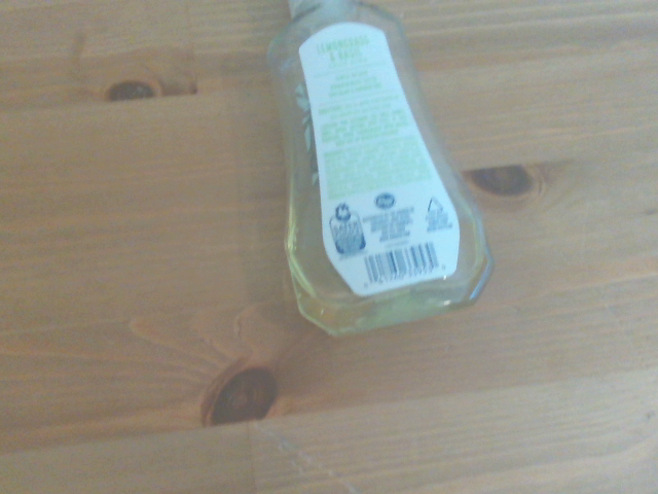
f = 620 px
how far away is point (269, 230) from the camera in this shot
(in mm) About 253 mm
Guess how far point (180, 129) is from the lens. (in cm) About 26 cm
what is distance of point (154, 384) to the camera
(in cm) About 24 cm
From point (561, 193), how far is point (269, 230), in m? About 0.12 m
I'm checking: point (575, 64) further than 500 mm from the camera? No
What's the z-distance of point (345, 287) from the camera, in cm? About 22 cm
